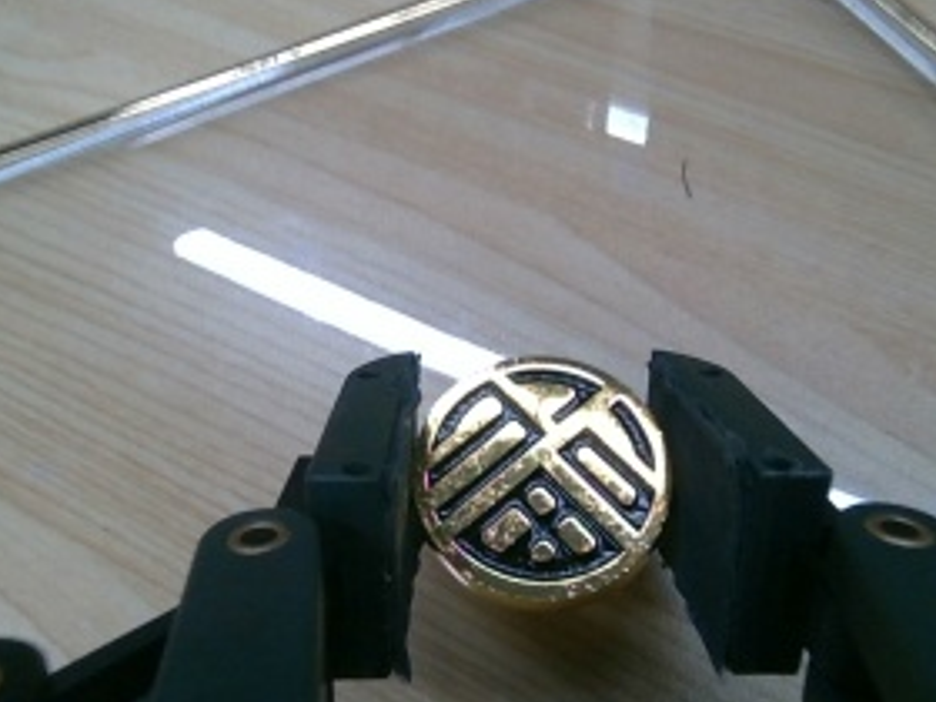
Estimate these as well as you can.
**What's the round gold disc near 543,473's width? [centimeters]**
2.7 centimeters

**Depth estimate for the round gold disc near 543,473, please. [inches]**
3.0 inches

